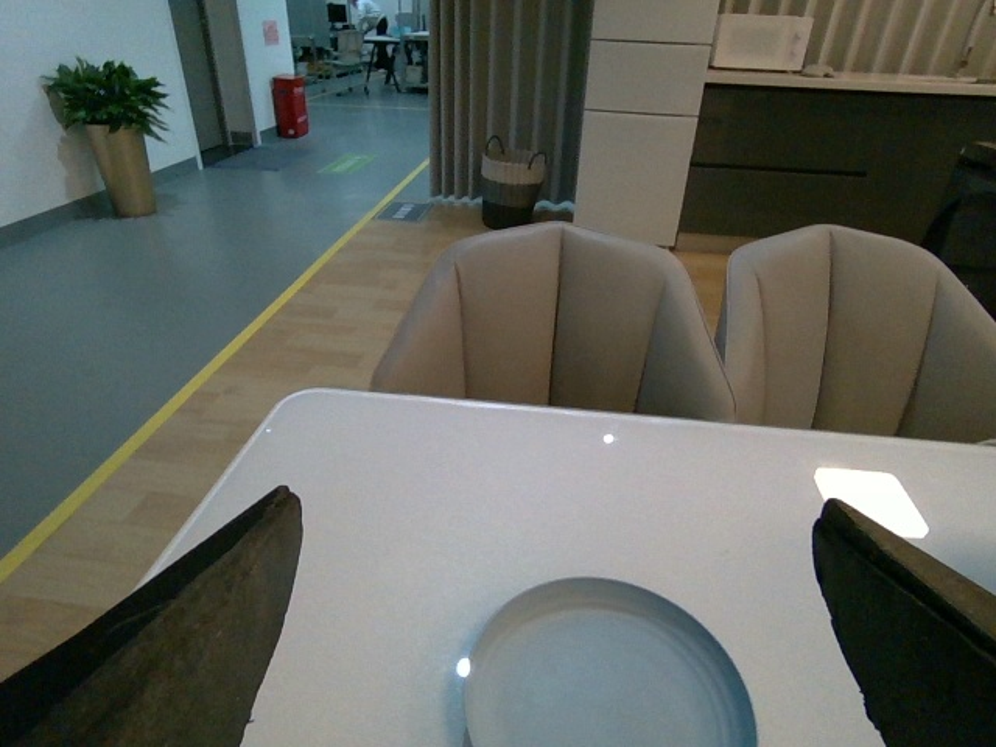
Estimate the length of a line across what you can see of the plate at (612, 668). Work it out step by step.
Actual size ≈ 19.4 cm
Edges: (470, 662), (732, 662)
Size in pixels = 732 - 470 = 262 px
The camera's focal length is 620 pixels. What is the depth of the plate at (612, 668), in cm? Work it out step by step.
Depth = focal length · actual size / size in pixels = 620 · 19.4 / 262 = 45.9 cm
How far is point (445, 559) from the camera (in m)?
0.564
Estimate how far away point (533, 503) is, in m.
0.639
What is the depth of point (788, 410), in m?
0.929
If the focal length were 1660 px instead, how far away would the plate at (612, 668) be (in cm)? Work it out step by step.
Depth = focal length · actual size / size in pixels = 1660 · 19.4 / 262 = 122.9 cm
